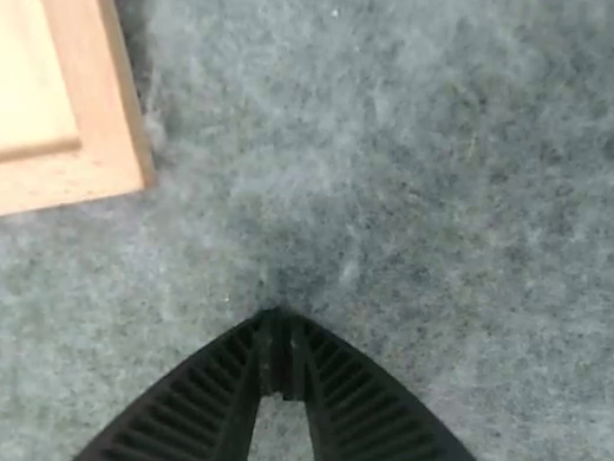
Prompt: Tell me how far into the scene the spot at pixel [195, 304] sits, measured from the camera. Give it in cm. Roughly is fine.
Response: It's roughly 12 centimetres from the lens.

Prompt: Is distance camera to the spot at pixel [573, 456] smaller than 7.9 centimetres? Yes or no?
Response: no

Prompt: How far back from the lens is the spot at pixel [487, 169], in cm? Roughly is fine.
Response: About 11 centimetres from the camera.

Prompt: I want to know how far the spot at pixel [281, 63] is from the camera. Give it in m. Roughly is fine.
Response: Close to 0.11 metres.

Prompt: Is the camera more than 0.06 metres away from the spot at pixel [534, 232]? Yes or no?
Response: yes

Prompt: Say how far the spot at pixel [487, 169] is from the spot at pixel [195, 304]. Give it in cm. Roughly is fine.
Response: approx 7 centimetres

